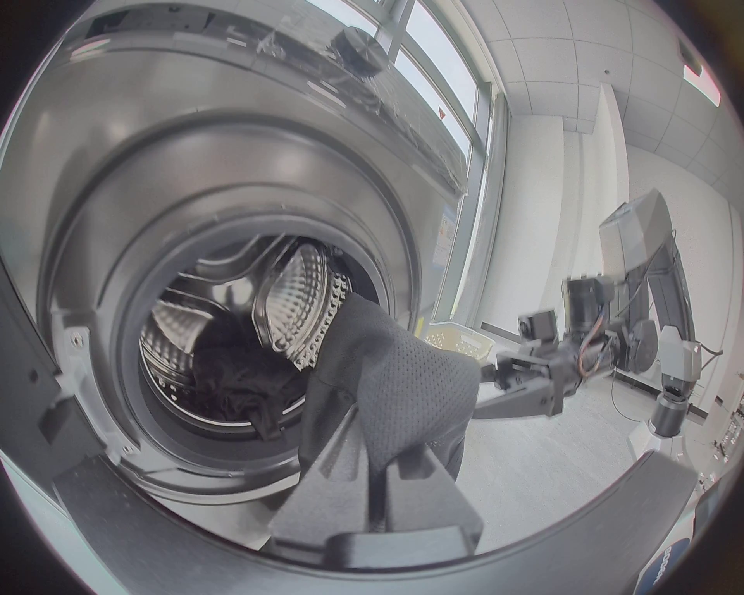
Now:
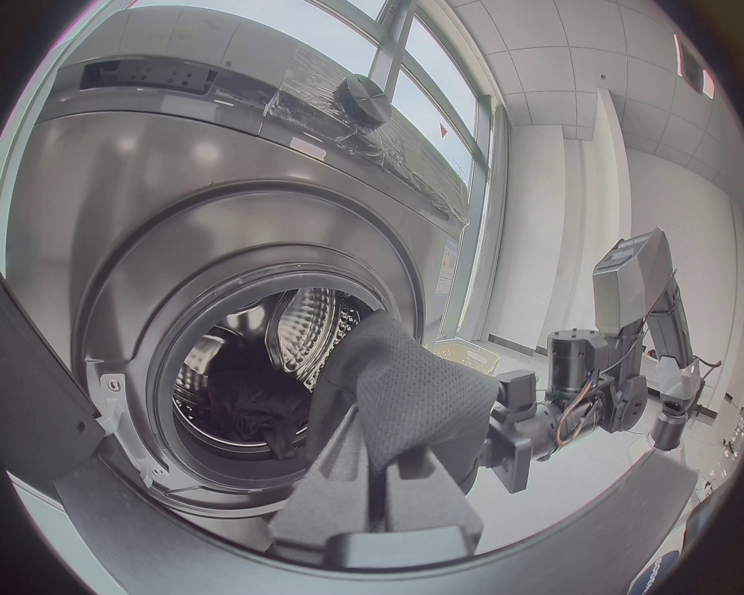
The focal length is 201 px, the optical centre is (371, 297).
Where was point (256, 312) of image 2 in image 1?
[243, 284]
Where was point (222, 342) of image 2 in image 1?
[209, 318]
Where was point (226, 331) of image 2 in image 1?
[213, 305]
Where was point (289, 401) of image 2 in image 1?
[276, 379]
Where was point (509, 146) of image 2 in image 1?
[508, 134]
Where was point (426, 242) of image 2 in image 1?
[423, 204]
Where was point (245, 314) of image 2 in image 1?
[232, 286]
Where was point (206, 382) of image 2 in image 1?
[192, 361]
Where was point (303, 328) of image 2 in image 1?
[294, 306]
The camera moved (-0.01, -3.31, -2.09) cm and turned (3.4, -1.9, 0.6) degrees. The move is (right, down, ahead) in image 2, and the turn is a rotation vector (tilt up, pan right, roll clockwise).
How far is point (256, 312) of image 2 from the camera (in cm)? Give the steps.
In image 1: (243, 284)
Lens distortion: too large to triangulate
Depth ≈ 40.6 cm
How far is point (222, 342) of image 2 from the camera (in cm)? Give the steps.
In image 1: (209, 318)
Lens distortion: too large to triangulate
Depth ≈ 38.3 cm
